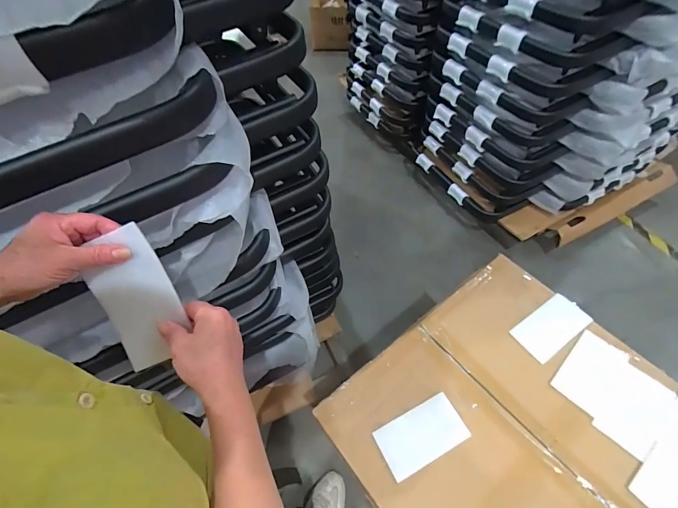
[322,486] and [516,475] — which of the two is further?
[322,486]

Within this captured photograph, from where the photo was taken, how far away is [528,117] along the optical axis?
1.150 metres

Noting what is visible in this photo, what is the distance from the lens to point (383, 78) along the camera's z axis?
5.696 feet

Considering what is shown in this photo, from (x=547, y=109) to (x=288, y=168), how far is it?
940mm

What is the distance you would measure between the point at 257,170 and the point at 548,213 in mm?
1291

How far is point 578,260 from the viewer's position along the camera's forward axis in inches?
56.01

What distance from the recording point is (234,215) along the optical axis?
1.552 ft

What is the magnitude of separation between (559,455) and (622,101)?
1102mm

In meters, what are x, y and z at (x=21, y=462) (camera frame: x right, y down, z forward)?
(-0.145, 0.095, 0.160)

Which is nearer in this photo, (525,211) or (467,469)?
(467,469)

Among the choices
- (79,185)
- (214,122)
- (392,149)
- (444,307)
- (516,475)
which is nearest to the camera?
(79,185)

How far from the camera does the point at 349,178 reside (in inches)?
72.81

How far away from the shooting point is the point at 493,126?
49.32 inches

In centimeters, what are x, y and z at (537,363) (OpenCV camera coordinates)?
(37.3, 20.7, 66.1)

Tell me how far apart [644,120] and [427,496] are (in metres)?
1.350

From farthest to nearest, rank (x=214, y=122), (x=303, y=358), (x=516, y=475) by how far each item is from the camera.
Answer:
(x=303, y=358) → (x=516, y=475) → (x=214, y=122)

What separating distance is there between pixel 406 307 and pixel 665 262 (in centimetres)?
108.2

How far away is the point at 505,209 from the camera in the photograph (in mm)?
1412

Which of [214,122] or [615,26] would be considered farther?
[615,26]

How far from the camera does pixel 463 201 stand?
1.525m

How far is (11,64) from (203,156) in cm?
17.5

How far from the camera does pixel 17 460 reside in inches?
6.28

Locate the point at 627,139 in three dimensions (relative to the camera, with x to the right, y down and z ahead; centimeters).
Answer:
(96.1, -38.3, 117.0)
